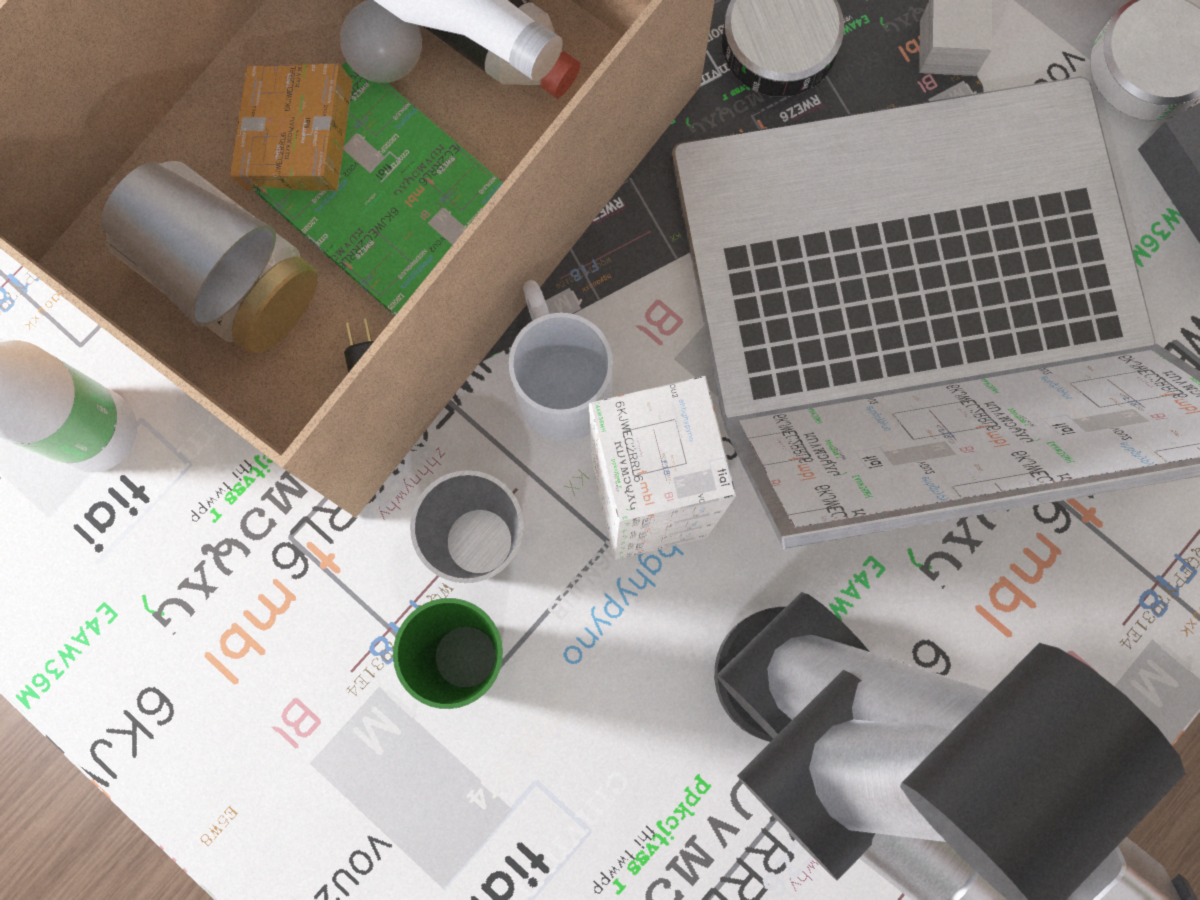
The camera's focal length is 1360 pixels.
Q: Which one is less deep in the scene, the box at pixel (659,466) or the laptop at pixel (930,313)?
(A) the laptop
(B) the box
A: (B)
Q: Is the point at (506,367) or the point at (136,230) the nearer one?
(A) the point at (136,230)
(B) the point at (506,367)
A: (A)
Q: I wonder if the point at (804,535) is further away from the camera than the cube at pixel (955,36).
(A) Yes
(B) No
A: (B)
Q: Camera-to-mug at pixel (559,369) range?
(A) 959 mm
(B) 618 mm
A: (A)
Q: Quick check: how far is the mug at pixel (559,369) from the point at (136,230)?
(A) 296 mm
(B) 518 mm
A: (A)
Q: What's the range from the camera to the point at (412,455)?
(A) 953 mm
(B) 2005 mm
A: (A)
